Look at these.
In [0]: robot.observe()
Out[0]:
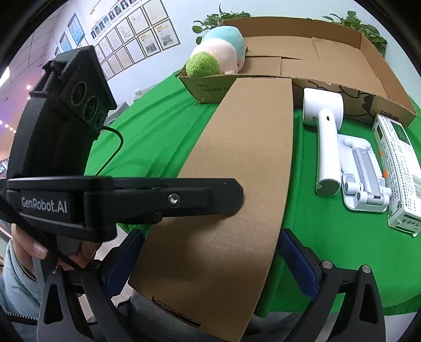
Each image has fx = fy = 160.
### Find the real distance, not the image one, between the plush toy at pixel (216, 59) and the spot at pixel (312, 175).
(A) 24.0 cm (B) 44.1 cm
(A)

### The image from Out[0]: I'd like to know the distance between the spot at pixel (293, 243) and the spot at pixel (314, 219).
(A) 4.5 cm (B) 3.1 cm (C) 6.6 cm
(C)

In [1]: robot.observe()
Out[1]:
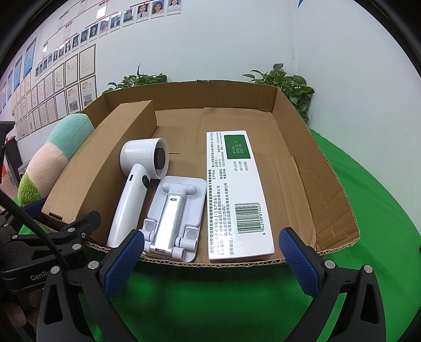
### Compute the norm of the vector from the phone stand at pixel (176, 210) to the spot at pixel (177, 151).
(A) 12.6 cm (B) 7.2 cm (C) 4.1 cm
(A)

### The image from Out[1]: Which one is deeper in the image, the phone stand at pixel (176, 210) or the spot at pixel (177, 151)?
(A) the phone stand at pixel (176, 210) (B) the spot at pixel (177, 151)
(B)

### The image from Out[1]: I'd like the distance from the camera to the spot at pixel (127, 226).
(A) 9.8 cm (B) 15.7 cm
(B)

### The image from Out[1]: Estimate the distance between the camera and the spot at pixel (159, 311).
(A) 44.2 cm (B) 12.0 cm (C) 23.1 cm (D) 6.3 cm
(B)

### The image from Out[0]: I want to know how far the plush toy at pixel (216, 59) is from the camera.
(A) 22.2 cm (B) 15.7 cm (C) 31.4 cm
(A)

